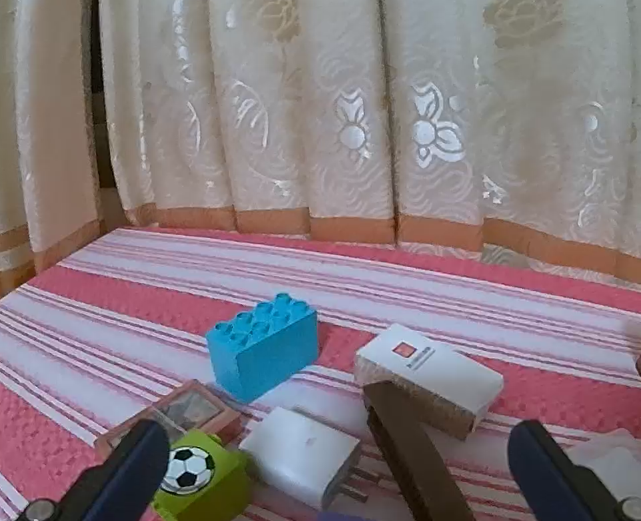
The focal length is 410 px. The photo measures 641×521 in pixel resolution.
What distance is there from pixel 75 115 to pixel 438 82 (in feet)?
1.438

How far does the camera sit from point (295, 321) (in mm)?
239

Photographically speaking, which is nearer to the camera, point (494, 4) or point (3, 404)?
point (3, 404)

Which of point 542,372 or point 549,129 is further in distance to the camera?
point 549,129

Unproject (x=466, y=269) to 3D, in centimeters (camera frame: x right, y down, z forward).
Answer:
(14.5, 0.7, 38.7)

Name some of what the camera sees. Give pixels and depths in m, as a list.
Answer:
- red-and-white striped cloth (16,358): 0.263 m
- blue building block (261,351): 0.225 m
- white plug adapter (298,453): 0.168 m
- flat pink-framed case (188,407): 0.201 m
- dark brown bar (418,478): 0.149 m
- red square (403,350): 0.226 m

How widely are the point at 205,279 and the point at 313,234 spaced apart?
0.449 feet

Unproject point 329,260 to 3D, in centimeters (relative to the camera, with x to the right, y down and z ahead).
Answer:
(0.9, 0.0, 41.0)

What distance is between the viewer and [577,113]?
0.309 m

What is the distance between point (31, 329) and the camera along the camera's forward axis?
11.94 inches

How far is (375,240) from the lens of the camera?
1.434 ft

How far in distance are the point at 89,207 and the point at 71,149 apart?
0.088 meters

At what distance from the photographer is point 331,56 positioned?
0.354 m

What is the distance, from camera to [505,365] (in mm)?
252

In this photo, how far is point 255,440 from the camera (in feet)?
0.575

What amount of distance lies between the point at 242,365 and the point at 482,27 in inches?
15.03

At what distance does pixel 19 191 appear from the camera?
544 millimetres

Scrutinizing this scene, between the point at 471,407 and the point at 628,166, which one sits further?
the point at 628,166
